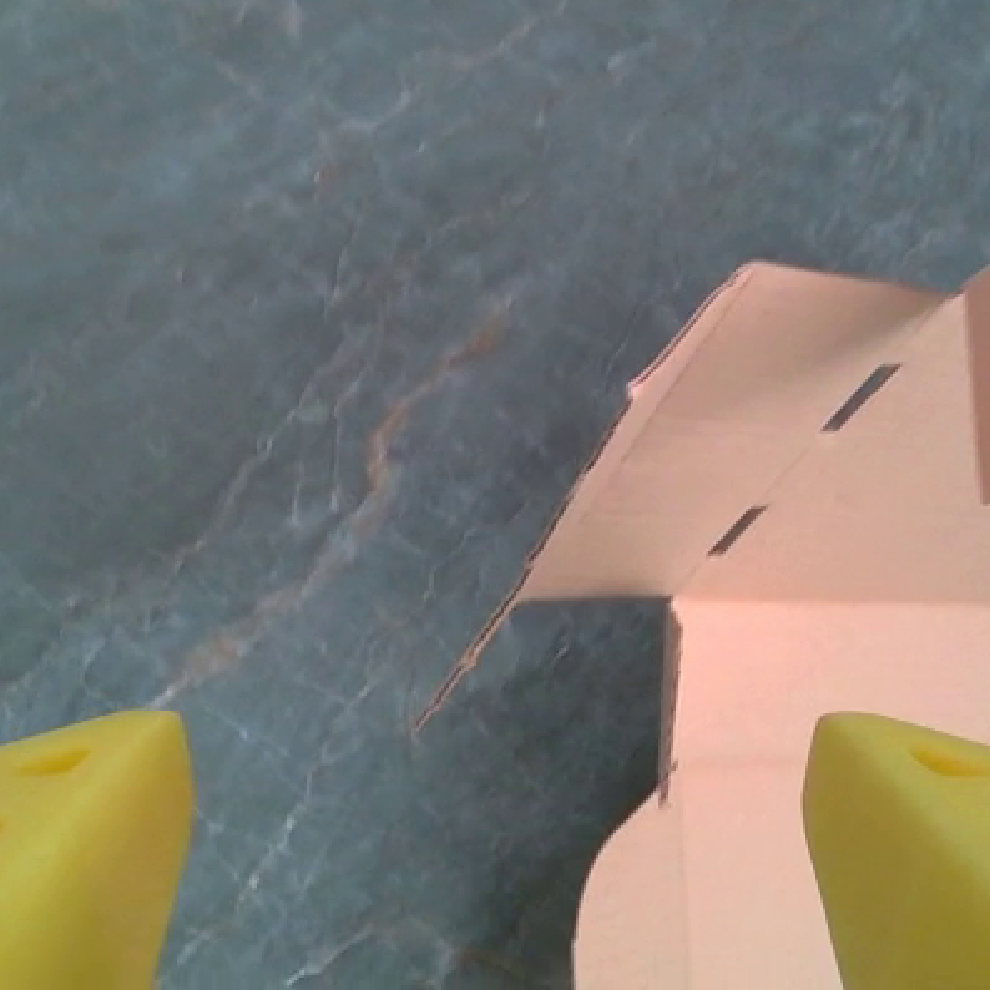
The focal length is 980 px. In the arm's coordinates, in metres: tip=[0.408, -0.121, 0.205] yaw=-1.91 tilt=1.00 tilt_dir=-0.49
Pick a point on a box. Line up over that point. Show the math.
Box: pixel (871, 542)
Spot straight below the gripper: (338, 888)
Gap right in the picture ≈ 0.117 m
Gap up in the picture ≈ 0.073 m
Picture right, in the arm's axes = (cos(yaw), sin(yaw)) = (cos(-1.91), sin(-1.91)) = (-0.333, -0.943)
Picture up, in the arm's axes = (-sin(yaw), cos(yaw)) = (0.943, -0.333)
Move = gap right · picture right + gap up · picture up = 0.117 · (-0.333, -0.943) + 0.073 · (0.943, -0.333) = (0.030, -0.135) m
Goal = tip + move = (0.408, -0.121) + (0.030, -0.135) = (0.438, -0.256) m
Distance to move = √(0.030² + (-0.135)²) = 0.138 m
Lined up before moving (within 0.02 m)? 0.138 ≥ 0.02, so no
